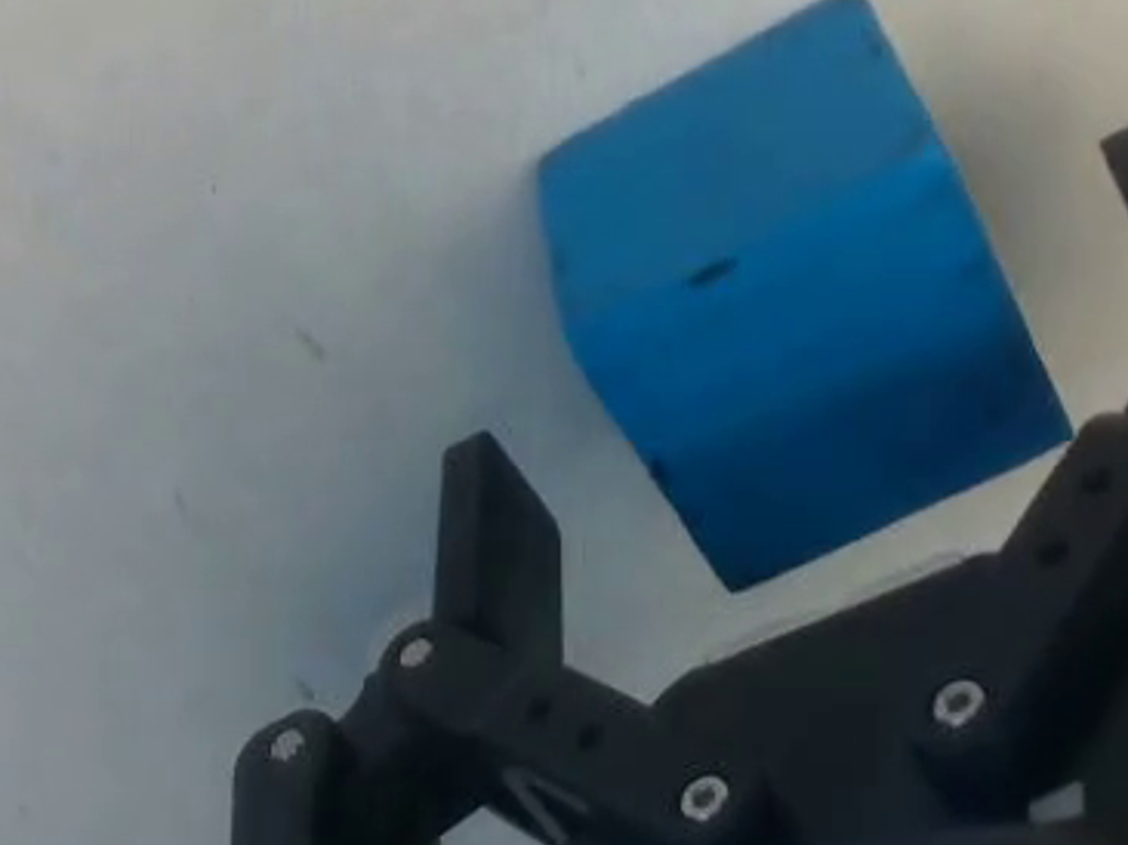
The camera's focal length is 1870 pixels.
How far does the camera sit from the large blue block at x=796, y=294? ~9 in
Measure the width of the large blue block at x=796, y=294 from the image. ~2 in
